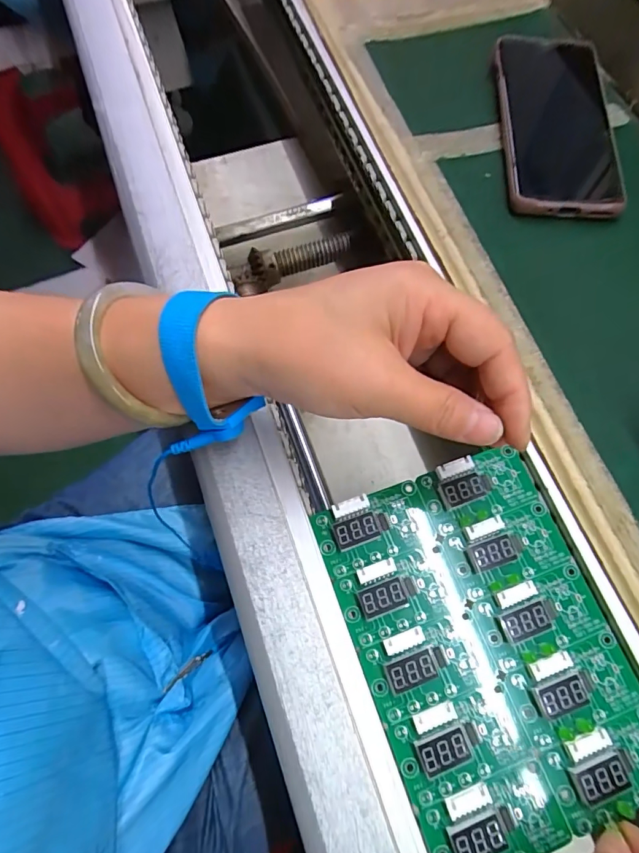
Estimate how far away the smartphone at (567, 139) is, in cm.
30.7
